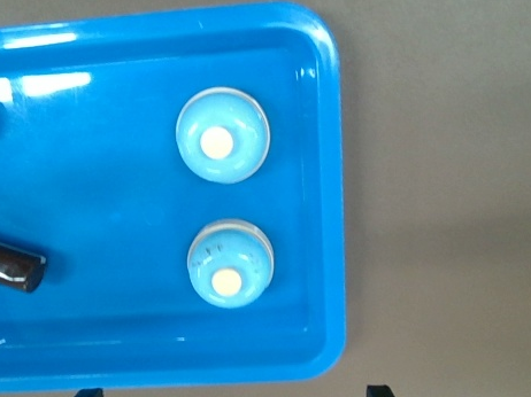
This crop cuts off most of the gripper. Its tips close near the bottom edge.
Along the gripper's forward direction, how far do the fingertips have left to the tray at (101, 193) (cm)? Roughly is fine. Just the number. 18
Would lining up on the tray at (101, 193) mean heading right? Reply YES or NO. NO
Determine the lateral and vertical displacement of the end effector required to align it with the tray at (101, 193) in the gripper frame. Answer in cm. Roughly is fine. left 11, up 7
